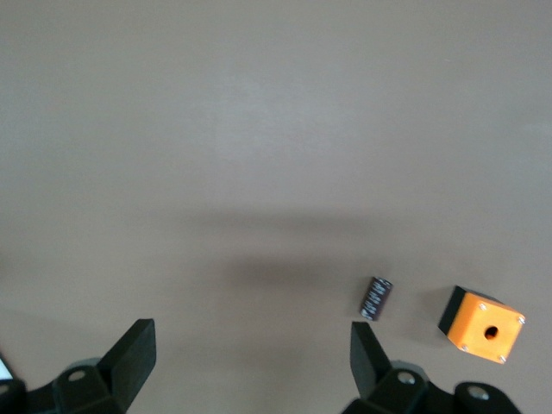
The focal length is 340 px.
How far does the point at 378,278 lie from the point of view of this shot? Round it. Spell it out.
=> fifty-two centimetres
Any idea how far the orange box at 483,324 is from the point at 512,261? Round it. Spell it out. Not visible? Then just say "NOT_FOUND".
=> twelve centimetres
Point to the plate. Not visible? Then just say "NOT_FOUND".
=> NOT_FOUND
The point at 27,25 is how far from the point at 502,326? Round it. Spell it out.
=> seventy-nine centimetres
